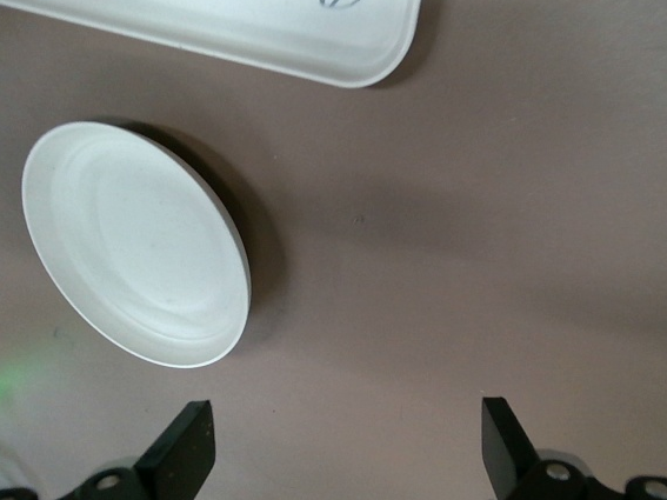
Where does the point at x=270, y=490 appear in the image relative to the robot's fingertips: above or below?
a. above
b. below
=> b. below
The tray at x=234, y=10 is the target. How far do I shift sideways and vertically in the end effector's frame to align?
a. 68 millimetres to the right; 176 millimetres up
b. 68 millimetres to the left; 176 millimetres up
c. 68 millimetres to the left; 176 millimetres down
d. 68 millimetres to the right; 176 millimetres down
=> b. 68 millimetres to the left; 176 millimetres up
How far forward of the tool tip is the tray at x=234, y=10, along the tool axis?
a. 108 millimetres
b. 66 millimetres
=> a. 108 millimetres
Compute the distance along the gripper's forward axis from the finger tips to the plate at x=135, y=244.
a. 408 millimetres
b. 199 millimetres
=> b. 199 millimetres
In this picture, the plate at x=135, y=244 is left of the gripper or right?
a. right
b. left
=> b. left
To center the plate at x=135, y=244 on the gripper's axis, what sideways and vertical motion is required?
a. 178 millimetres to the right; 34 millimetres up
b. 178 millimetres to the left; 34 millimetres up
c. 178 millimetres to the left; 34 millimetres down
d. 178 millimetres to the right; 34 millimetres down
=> b. 178 millimetres to the left; 34 millimetres up
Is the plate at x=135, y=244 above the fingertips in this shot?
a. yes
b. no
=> a. yes
